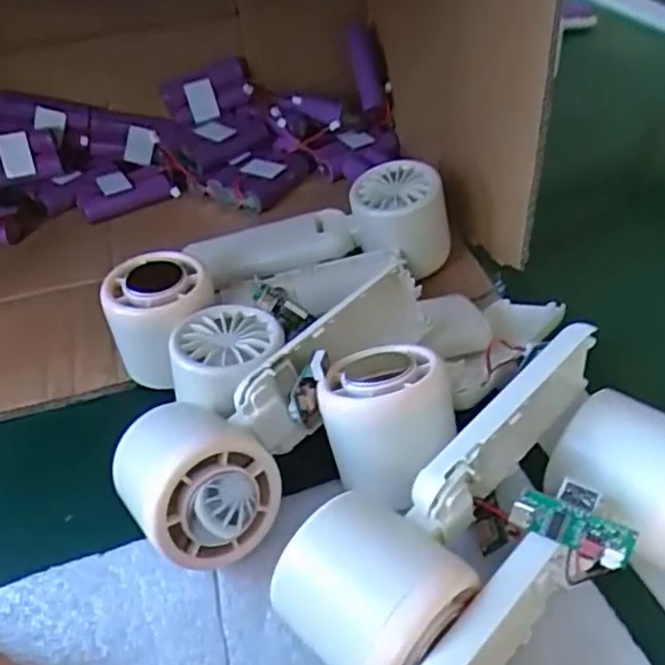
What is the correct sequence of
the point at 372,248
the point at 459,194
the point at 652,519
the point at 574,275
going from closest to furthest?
the point at 652,519 < the point at 372,248 < the point at 459,194 < the point at 574,275

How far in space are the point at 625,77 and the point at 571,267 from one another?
47.2 cm

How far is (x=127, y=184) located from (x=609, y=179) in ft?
3.449

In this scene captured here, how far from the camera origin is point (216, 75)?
51.4 cm

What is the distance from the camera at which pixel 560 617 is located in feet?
0.840

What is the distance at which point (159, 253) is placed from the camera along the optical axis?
365 millimetres

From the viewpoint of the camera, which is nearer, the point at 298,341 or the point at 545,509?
the point at 545,509

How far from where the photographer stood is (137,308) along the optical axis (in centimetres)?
33.4

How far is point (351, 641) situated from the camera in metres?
0.218

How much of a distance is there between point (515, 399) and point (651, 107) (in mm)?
1087

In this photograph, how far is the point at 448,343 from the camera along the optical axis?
0.357 m

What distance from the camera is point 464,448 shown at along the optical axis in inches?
9.98

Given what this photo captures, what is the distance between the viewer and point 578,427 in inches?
11.03

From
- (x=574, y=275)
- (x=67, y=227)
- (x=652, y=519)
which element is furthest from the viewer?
(x=574, y=275)

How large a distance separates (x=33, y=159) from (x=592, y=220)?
3.800 ft

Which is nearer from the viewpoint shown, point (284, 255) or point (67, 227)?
point (284, 255)

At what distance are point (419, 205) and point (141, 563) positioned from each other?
237mm

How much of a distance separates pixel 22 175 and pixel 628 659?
0.481 meters

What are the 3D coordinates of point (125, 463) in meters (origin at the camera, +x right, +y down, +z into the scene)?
(-0.090, 0.057, 0.294)

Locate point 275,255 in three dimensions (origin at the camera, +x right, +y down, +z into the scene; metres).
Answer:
(-0.035, -0.048, 0.418)

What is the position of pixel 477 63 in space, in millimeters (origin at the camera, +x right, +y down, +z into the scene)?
(110, -204, 516)

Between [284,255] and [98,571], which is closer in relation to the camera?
[98,571]

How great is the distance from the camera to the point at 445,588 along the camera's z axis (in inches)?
8.52
